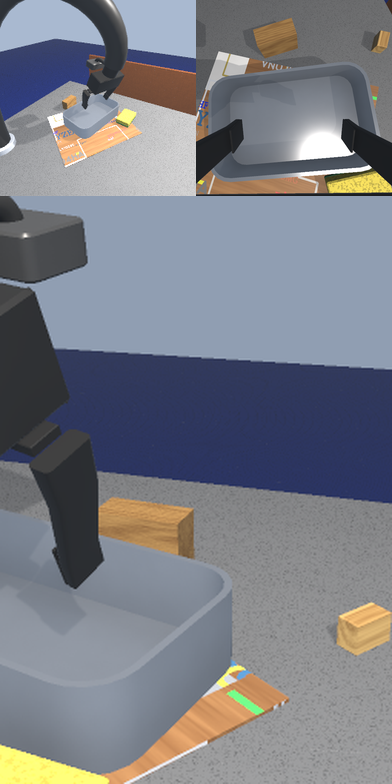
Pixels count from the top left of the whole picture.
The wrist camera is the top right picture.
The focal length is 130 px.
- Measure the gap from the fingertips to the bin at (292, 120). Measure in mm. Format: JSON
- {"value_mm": 81}
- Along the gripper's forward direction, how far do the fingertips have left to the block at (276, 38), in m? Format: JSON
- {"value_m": 0.094}
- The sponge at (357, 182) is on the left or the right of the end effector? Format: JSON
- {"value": "right"}
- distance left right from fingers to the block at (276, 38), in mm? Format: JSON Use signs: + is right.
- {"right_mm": -26}
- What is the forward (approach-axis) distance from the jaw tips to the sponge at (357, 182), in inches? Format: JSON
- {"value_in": 0.8}
